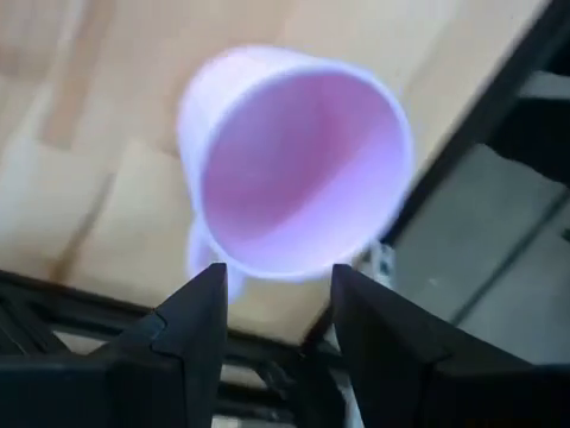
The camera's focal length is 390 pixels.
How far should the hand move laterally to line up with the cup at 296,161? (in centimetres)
1.7 centimetres right.
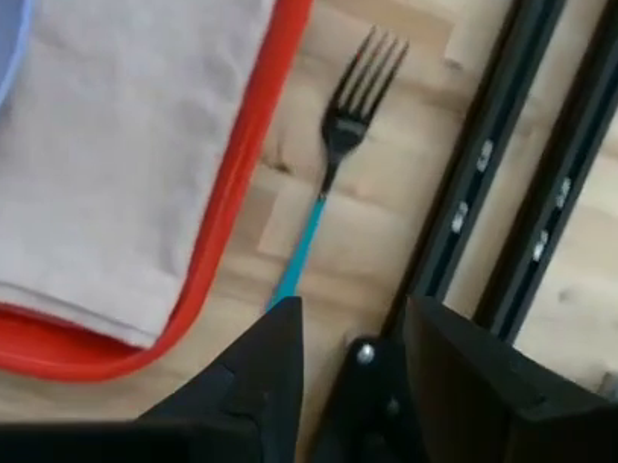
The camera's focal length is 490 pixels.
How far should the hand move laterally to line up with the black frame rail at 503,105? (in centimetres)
9.5 centimetres right.
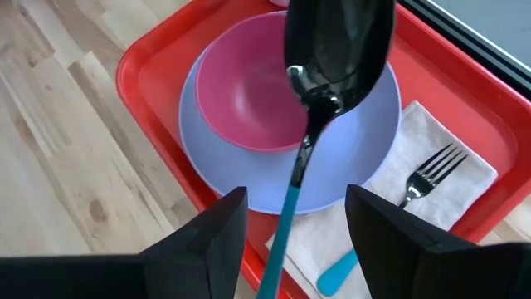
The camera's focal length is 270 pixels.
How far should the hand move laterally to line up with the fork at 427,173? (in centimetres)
16.2 centimetres right.
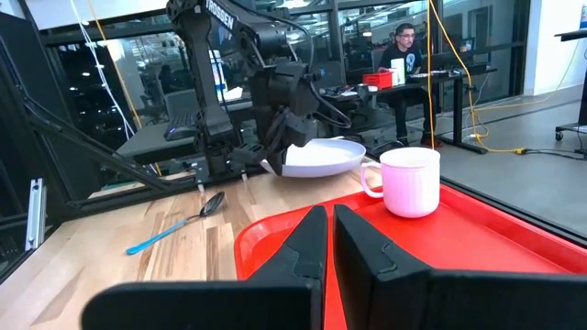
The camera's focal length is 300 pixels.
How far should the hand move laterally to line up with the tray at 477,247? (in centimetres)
21.4 centimetres right.
